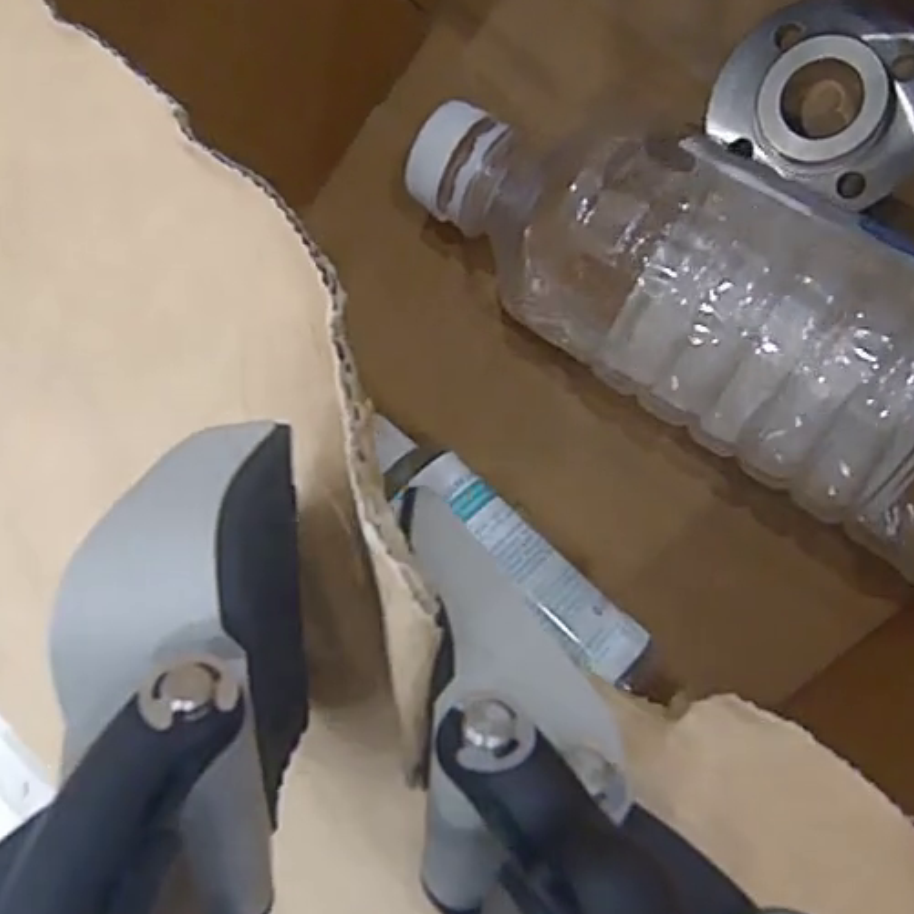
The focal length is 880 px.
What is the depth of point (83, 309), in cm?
14.2
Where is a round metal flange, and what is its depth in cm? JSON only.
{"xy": [829, 95], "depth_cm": 22.7}
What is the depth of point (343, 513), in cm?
11.9
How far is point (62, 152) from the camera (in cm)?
13.8
